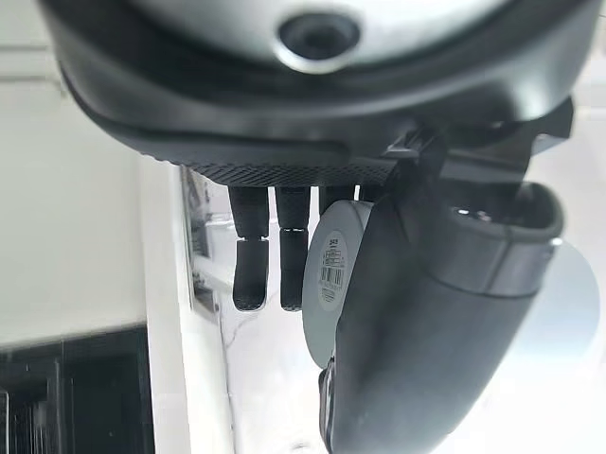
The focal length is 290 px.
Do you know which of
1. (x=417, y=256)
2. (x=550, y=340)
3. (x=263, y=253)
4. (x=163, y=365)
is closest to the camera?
(x=417, y=256)

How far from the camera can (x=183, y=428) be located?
1.183 ft

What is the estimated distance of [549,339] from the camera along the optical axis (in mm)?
90

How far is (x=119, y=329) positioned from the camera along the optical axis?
37.8 centimetres

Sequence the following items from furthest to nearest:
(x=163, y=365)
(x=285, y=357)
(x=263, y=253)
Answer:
(x=285, y=357) > (x=163, y=365) > (x=263, y=253)

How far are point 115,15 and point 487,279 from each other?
82mm

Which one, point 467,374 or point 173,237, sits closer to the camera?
point 467,374

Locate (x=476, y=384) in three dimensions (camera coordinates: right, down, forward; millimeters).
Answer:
(39, 35, 69)

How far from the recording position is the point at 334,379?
0.086 metres

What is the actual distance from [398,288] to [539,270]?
2.7 centimetres

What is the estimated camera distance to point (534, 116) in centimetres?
5.3

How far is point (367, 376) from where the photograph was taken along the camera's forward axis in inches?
3.01

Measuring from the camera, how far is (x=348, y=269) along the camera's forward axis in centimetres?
10.1

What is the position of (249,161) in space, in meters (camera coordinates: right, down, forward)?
(-0.017, -0.020, 0.071)

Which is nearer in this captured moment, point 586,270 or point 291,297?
point 586,270

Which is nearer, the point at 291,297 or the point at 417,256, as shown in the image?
the point at 417,256

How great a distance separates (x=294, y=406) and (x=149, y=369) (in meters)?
0.596

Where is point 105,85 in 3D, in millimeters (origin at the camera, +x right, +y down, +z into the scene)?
(-39, -29, 53)

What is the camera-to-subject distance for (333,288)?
0.110 metres

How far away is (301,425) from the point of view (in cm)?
83.9

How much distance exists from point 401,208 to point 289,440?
961 millimetres

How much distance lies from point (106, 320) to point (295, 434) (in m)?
0.676
